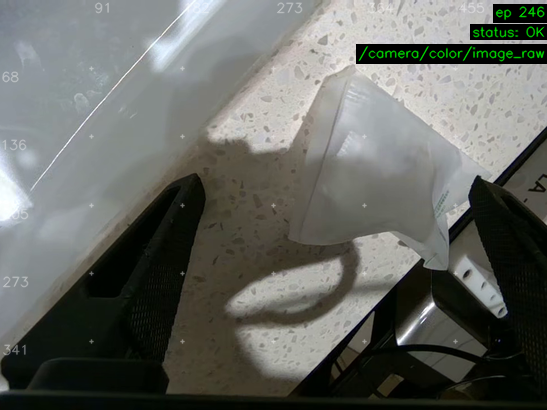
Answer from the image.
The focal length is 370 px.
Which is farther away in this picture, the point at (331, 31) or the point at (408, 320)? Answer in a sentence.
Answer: That's the point at (408, 320).
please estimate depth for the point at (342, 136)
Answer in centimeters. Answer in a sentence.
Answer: It's roughly 13.7 centimetres from the lens.
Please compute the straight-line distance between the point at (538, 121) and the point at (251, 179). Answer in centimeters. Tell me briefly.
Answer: Roughly 15.3 centimetres in a straight line.
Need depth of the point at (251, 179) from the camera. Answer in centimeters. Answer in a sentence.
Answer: The camera is 14.2 centimetres from the point at (251, 179).
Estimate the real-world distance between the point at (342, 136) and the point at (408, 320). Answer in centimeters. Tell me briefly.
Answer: roughly 22.9 centimetres
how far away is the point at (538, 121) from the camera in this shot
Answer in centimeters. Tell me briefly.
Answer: Approximately 17.8 centimetres.
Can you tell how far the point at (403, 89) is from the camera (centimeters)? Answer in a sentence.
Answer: The point at (403, 89) sits about 14.8 centimetres away.
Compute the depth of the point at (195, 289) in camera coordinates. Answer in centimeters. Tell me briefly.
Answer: 15.3 centimetres from the camera.
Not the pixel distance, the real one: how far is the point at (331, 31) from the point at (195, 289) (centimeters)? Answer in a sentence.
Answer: I get 11.1 centimetres.
